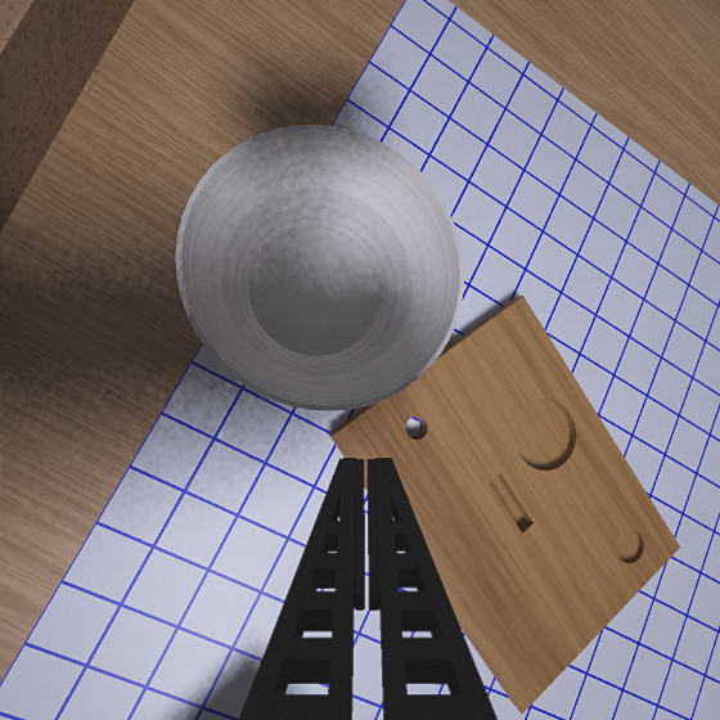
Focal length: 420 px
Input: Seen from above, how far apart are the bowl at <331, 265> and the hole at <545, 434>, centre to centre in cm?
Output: 13.4 cm.
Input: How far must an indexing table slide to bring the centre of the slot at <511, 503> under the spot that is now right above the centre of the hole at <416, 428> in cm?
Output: 6.1 cm.
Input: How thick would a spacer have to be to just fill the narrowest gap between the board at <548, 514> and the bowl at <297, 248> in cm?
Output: 1.9 cm.
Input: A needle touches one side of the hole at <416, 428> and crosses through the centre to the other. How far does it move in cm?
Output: 1.1 cm.
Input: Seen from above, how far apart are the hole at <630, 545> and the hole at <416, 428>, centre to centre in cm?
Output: 13.3 cm.
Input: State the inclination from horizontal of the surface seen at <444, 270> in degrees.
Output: 65 degrees.
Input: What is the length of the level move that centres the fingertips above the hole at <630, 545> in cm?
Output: 17.4 cm.
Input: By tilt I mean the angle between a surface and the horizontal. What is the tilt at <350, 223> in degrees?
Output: 62 degrees.
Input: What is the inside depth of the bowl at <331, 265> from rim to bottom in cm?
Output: 4.2 cm.
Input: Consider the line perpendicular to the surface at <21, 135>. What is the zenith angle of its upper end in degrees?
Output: 90 degrees.
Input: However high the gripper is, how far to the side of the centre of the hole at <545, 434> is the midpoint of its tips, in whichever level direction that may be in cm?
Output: 11.5 cm.
